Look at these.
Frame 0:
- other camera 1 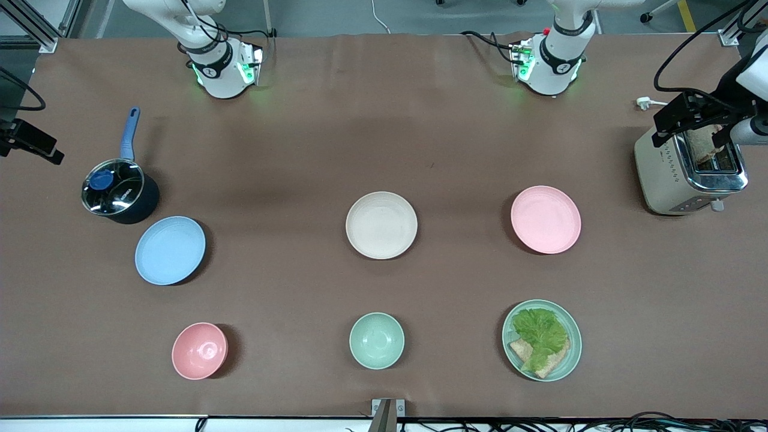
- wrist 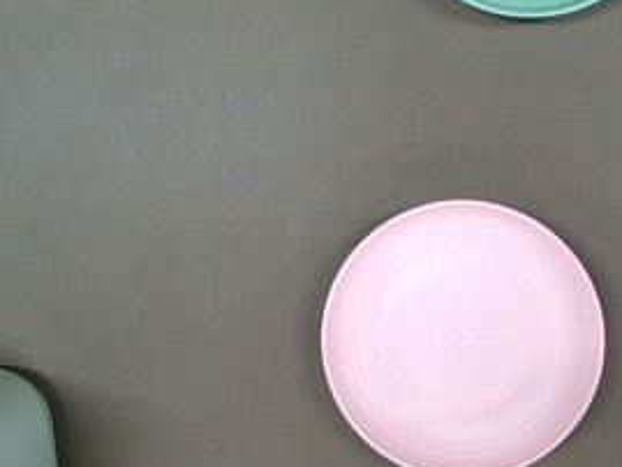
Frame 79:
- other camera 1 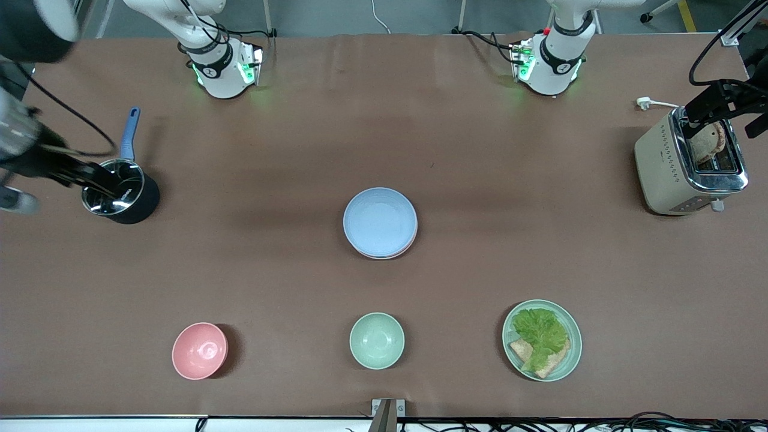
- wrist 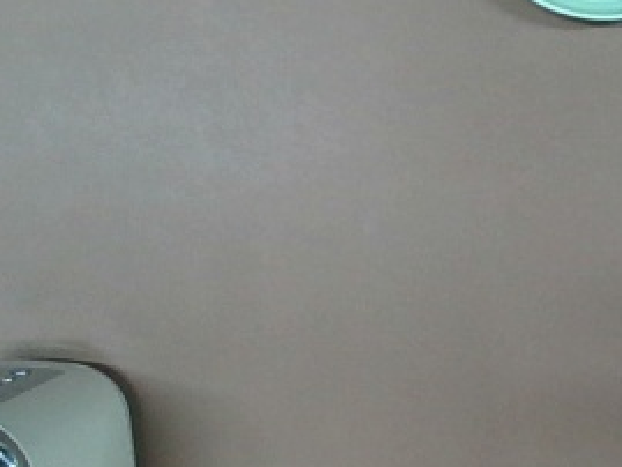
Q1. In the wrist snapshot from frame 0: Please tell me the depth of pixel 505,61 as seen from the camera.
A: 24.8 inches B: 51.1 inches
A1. A

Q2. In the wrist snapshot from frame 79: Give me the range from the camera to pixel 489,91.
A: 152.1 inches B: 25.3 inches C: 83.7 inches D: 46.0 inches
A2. B

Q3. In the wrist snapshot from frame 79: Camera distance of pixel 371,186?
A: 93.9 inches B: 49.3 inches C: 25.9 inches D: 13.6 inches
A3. C

